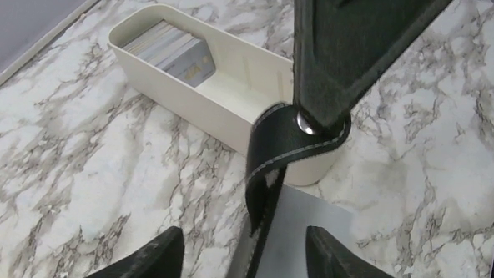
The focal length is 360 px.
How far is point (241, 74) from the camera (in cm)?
49.3
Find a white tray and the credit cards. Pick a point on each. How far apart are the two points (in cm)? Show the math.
White tray: pixel (240, 98), depth ~ 49.6 cm
Credit cards: pixel (169, 48), depth ~ 48.0 cm
Offset across the image ~ 11.3 cm
Depth offset = 49.6 - 48.0 = 1.6 cm
Straight-line distance = sqrt(offset across the image**2 + depth offset**2) = sqrt(11.3**2 + 1.6**2) = 11.4 cm
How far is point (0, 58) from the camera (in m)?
0.571
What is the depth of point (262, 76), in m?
0.465
